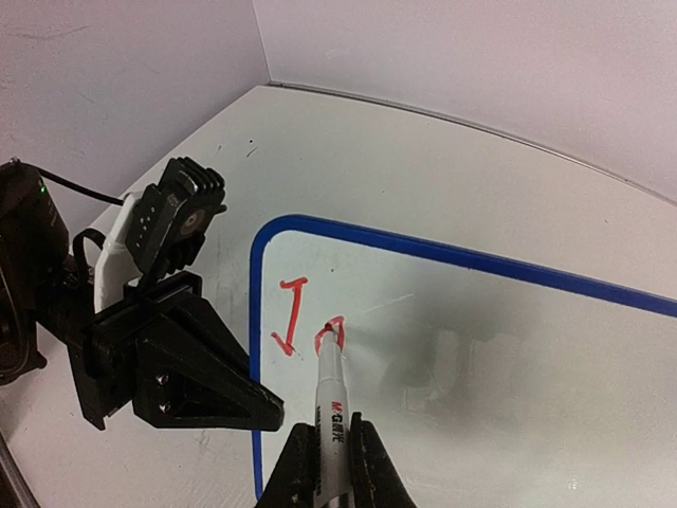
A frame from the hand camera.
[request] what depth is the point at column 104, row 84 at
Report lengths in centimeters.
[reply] 42.6 cm
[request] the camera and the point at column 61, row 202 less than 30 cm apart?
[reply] no
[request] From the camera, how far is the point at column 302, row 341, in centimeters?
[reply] 14.6 cm
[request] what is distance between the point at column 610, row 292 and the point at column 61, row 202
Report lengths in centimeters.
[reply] 60.6 cm
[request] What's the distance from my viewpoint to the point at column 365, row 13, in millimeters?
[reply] 495 mm
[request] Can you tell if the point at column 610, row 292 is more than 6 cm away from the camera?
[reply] yes
